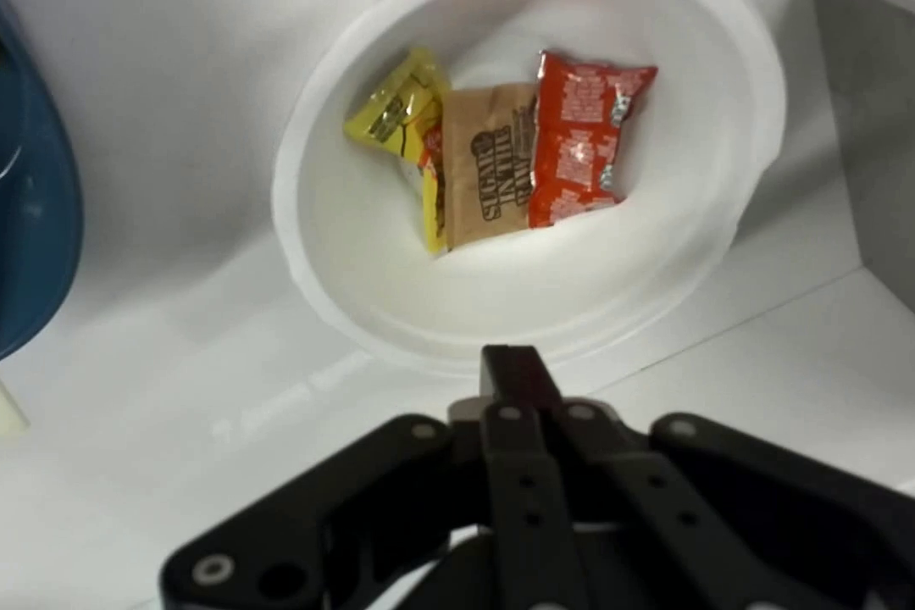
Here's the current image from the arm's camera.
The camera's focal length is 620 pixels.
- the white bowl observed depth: 24.4 cm
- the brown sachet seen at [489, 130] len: 5.6 cm
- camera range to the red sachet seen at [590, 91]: 20.7 cm
